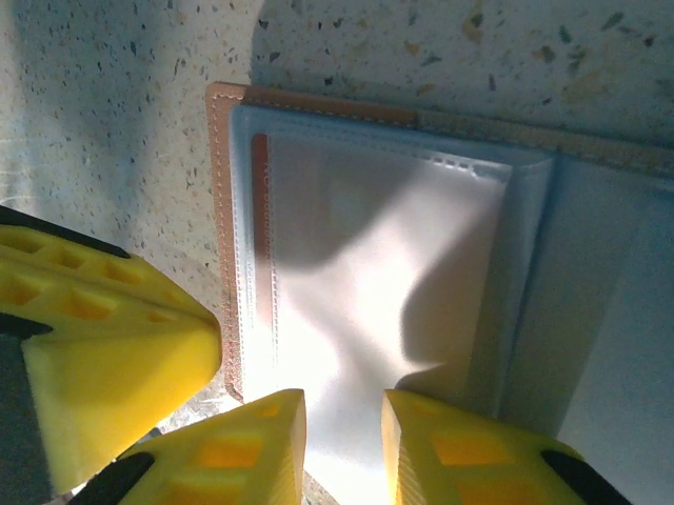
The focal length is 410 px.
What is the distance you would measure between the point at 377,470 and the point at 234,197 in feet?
0.27

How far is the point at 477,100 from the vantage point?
70 millimetres

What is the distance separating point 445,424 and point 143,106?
135mm

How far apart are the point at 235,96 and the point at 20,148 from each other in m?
0.21

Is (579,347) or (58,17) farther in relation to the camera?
(58,17)

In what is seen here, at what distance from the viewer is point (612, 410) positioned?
0.223 feet

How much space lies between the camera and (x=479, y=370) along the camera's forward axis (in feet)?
0.26

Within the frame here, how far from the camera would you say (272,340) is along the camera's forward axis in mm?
120

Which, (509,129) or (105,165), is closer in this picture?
(509,129)

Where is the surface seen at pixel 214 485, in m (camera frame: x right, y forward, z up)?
(-0.017, 0.057, -0.032)

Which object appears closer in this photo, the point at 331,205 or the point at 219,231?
the point at 331,205

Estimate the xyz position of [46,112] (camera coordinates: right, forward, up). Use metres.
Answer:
(-0.141, 0.197, 0.070)

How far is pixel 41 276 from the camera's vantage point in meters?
0.09

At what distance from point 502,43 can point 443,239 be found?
0.109 ft

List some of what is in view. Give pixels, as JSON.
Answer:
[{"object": "clear plastic sleeve", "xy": [357, 274]}]

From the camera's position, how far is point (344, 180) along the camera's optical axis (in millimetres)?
83

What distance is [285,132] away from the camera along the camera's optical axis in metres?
0.09

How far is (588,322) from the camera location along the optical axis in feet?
0.22
